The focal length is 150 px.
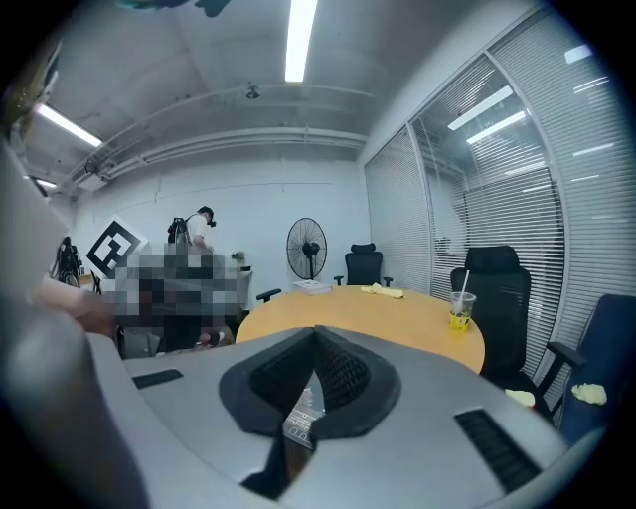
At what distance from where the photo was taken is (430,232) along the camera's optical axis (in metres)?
1.192

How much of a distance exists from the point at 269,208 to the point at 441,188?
224.2 centimetres

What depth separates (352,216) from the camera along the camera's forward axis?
2433 millimetres

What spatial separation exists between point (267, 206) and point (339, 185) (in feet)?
4.130

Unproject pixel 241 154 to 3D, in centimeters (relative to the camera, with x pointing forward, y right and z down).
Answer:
(218.8, -130.3, -169.2)

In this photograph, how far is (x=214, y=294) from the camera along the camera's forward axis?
151mm

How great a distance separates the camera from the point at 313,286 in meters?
1.006

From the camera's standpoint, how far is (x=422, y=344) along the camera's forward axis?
1.170 feet

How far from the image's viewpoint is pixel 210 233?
2112 mm

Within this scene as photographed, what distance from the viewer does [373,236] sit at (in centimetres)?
221.6

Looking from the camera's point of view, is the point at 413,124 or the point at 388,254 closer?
the point at 413,124

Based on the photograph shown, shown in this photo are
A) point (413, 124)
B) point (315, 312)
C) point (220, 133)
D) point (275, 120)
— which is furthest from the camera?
point (275, 120)

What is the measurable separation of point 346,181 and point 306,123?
124.9 cm

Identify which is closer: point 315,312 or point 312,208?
point 315,312

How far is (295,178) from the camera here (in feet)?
7.734

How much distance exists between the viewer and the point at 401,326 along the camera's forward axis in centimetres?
48.1

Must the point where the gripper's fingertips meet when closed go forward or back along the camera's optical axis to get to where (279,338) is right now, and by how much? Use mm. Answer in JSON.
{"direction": "back", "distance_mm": 18}

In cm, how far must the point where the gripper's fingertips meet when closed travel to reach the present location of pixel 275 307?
71.3

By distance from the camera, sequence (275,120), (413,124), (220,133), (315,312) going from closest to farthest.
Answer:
(315,312) → (413,124) → (220,133) → (275,120)

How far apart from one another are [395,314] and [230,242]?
2.381 meters

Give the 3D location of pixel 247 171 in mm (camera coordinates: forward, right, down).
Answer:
(2216, -1155, -1345)

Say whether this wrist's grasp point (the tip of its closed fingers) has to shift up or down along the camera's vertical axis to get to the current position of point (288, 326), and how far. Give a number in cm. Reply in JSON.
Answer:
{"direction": "down", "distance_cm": 24.2}

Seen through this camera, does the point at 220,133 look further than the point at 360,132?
No

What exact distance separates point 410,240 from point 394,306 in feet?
3.566

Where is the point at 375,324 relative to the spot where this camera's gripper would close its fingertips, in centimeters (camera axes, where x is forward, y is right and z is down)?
(41.7, 23.3, 23.0)

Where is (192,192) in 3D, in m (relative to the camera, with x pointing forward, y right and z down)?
(2.040, -2.140, -1.017)

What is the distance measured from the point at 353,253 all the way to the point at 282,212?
1268 millimetres
